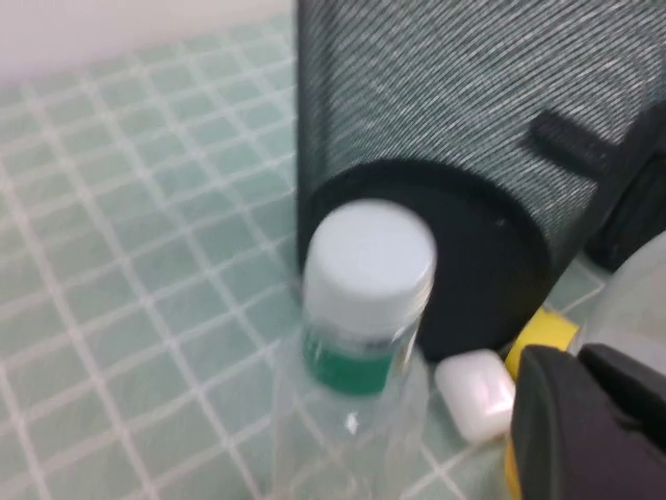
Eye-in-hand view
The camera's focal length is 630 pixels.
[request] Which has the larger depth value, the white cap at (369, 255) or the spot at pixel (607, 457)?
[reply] The white cap at (369, 255).
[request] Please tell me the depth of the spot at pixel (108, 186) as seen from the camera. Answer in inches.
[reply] 19.5 inches.
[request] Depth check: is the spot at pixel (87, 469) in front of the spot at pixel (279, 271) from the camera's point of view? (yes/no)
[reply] Yes.
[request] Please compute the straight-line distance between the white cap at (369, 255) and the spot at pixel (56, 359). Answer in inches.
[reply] 10.9 inches.
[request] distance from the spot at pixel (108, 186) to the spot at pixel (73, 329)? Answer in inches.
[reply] 5.3 inches.
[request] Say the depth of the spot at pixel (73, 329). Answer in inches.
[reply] 16.1 inches.
